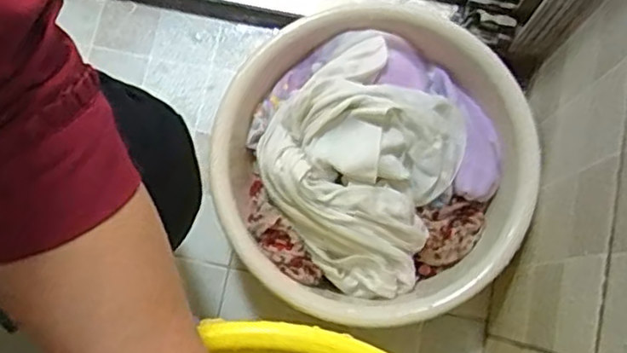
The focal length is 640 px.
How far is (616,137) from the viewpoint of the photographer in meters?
0.477

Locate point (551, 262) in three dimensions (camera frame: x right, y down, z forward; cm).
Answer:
(20.3, 7.3, 54.2)

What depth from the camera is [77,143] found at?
10.46 inches

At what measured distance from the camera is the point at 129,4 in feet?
2.564

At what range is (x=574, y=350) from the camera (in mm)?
468

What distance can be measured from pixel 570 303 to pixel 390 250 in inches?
7.24

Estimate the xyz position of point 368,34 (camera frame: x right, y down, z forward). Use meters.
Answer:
(0.057, -0.148, 0.663)

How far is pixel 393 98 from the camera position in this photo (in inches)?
23.97

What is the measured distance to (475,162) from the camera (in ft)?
2.132

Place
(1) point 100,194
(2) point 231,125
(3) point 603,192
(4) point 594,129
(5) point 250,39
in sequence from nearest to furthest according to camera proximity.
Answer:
(1) point 100,194, (3) point 603,192, (4) point 594,129, (2) point 231,125, (5) point 250,39

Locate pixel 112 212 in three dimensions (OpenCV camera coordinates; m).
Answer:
(-0.088, 0.016, 0.279)

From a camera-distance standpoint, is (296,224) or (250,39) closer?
(296,224)

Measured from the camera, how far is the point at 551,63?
2.140 feet

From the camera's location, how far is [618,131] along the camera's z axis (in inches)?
18.83

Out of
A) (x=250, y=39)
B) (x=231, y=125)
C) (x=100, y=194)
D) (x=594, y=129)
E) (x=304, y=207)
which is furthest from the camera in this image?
(x=250, y=39)

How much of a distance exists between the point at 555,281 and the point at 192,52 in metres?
0.498

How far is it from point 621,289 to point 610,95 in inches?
6.44

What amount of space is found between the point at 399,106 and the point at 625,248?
0.254 metres

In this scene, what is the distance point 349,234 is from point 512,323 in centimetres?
18.0

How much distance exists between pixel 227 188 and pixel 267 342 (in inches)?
10.97

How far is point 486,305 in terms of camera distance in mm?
700

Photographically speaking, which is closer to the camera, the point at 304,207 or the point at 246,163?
the point at 304,207

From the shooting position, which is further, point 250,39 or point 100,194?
point 250,39
